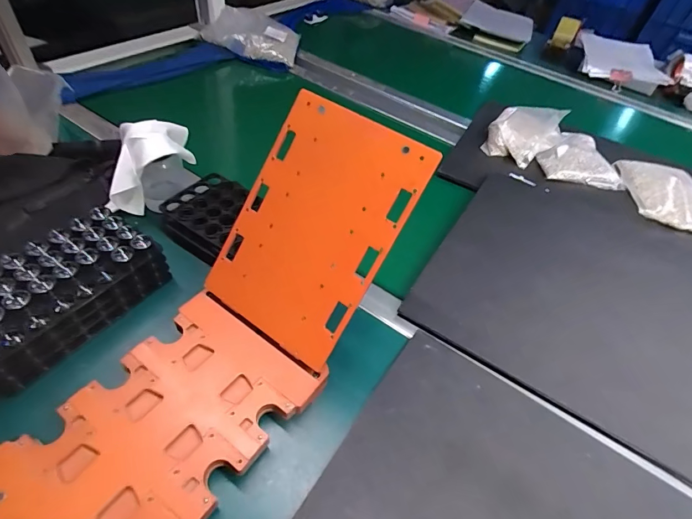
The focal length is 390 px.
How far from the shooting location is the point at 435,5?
1.177 metres

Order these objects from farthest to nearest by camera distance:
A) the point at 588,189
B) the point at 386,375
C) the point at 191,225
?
1. the point at 588,189
2. the point at 191,225
3. the point at 386,375

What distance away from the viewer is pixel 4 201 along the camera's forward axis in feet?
1.574

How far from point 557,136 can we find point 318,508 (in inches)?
29.54

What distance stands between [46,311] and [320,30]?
1.111 meters

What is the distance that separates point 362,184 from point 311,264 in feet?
0.303

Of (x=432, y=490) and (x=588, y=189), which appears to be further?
(x=588, y=189)

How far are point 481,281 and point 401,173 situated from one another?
0.252 m

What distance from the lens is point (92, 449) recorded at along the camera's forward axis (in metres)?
0.324

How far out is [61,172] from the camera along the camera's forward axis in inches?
21.18

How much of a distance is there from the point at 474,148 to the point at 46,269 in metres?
0.696

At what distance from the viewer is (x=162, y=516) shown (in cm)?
29.7

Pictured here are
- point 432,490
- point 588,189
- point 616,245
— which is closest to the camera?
point 432,490

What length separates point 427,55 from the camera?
127.1 centimetres

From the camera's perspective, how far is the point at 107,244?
1.373ft

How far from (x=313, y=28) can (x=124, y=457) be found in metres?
1.201

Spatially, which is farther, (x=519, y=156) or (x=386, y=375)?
(x=519, y=156)

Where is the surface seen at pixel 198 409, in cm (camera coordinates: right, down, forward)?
(-13.5, 13.7, 35.3)

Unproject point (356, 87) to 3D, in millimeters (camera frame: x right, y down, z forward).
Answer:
(24, -396, 892)

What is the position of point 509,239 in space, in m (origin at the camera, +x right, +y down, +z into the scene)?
(0.250, -0.031, 0.594)

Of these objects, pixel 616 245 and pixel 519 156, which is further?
pixel 519 156

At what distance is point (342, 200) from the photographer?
14.70 inches

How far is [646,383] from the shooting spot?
464 millimetres
